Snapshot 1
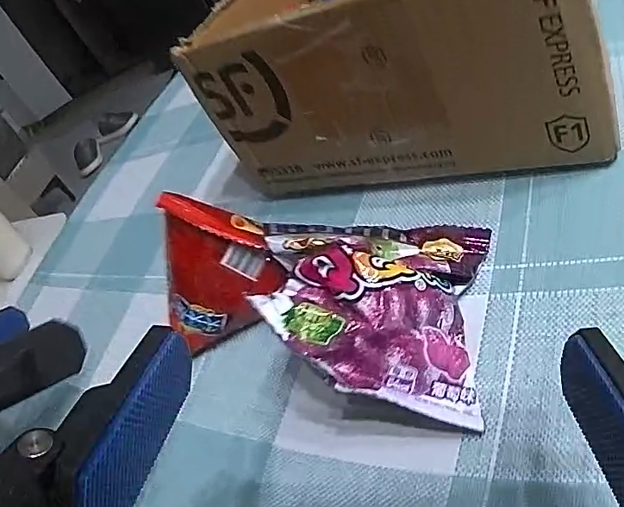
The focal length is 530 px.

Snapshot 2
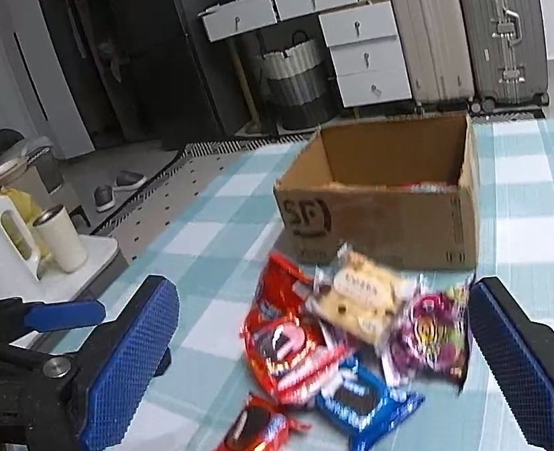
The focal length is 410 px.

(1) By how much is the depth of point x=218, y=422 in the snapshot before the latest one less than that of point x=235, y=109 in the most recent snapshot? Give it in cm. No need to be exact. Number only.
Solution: 217
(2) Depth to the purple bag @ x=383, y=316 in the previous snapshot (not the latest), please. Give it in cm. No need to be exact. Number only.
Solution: 18
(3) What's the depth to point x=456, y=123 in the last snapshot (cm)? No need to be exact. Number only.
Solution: 45
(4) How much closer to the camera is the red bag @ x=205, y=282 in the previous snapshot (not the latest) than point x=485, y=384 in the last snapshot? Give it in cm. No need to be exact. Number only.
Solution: 4
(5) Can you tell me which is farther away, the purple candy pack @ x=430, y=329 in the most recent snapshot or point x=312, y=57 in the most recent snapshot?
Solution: point x=312, y=57 in the most recent snapshot
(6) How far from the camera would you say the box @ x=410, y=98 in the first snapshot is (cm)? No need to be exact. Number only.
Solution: 21
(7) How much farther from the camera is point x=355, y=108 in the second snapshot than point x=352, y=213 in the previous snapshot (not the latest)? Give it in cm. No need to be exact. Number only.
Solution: 177
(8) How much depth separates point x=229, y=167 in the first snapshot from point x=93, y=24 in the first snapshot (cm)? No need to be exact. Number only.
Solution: 204
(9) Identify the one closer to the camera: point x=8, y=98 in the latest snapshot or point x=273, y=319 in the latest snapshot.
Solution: point x=273, y=319 in the latest snapshot
